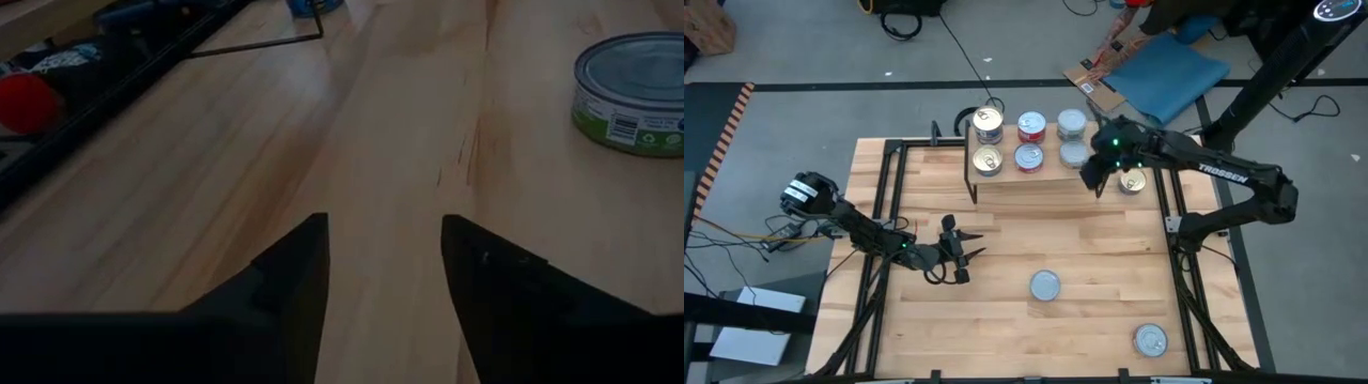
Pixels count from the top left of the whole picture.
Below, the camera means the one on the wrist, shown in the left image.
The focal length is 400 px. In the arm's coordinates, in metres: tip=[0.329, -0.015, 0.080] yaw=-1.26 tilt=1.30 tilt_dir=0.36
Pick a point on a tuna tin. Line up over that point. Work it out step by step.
Tuna tin: at (662, 89)
Going straight down, the gripper lands at: (423, 381)
Error right in the image ≈ 0.144 m
Error up in the image ≈ 0.112 m
Image right, in the arm's axes = (cos(yaw), sin(yaw)) = (cos(-1.26), sin(-1.26)) = (0.306, -0.952)
Image up, in the arm's axes = (-sin(yaw), cos(yaw)) = (0.952, 0.306)
Move = error right × image right + error up × image up = 0.144 × (0.306, -0.952) + 0.112 × (0.952, 0.306) = (0.151, -0.103) m
Goal = tip + move = (0.329, -0.015) + (0.151, -0.103) = (0.480, -0.118) m
Distance to move = √(0.151² + (-0.103)²) = 0.183 m
Lined up before moving (within 0.02 m)? 0.183 ≥ 0.02, so no
